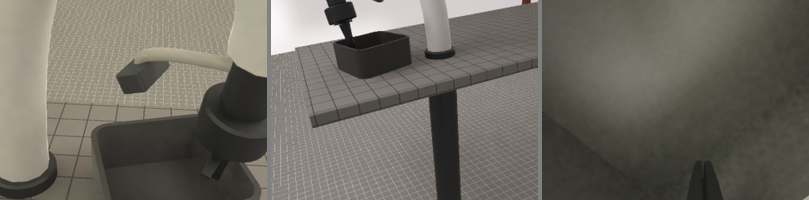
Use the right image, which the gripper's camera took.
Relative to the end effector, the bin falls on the left.
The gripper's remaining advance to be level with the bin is 58 mm.
